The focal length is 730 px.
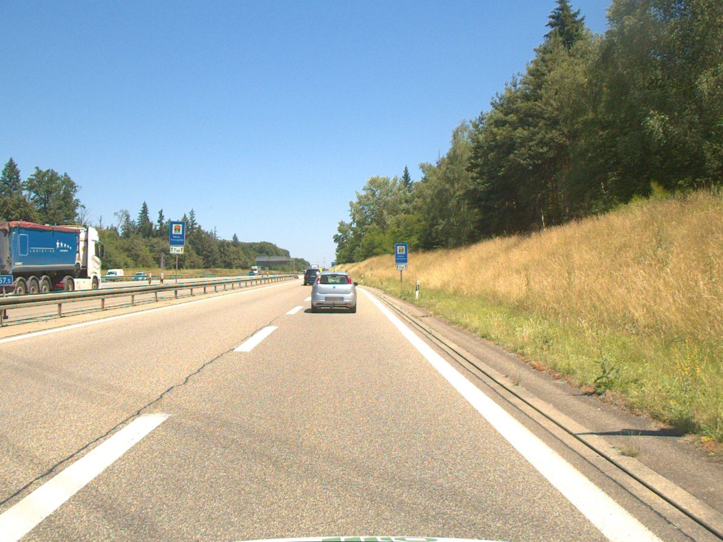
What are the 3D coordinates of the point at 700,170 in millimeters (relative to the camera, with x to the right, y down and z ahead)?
(16516, -4678, 35989)

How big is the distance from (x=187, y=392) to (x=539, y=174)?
147 feet

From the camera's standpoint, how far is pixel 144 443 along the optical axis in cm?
651

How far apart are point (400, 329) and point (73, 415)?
11978mm

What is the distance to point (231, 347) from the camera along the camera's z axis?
567 inches

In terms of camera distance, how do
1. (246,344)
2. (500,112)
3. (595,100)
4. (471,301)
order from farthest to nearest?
1. (500,112)
2. (595,100)
3. (471,301)
4. (246,344)

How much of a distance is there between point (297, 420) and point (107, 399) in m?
2.68

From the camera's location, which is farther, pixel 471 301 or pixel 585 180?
pixel 585 180

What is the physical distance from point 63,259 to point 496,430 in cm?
3242

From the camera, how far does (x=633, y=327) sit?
12.2 m

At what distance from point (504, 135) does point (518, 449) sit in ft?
165

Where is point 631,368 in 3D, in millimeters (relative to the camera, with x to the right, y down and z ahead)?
(3727, 1280, 10179)

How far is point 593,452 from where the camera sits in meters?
6.38

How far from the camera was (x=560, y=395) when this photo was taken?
907 cm

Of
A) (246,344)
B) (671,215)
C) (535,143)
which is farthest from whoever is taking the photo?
(535,143)

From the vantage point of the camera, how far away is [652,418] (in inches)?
293

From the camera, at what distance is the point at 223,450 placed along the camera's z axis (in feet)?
20.7

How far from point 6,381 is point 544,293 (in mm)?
14370

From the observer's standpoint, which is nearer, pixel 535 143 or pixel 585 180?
pixel 585 180

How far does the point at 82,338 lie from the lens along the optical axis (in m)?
16.5

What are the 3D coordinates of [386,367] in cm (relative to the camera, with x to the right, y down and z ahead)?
(39, 146, 1160)

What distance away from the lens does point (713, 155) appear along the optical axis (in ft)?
112

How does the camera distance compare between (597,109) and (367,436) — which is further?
(597,109)
